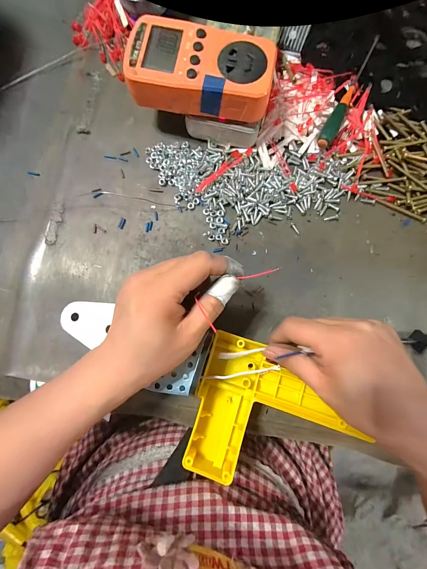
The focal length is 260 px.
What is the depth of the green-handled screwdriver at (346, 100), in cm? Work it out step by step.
Opposite edges: (379, 39), (317, 144)
True size across the line of sight ~ 13.2 cm
Size in pixels = sqrt((379 - 317)**2 + (144 - 39)**2) = 122 px
Distance = focal length * true size / size in pixels = 260 * 13.2 / 122 = 28.1 cm
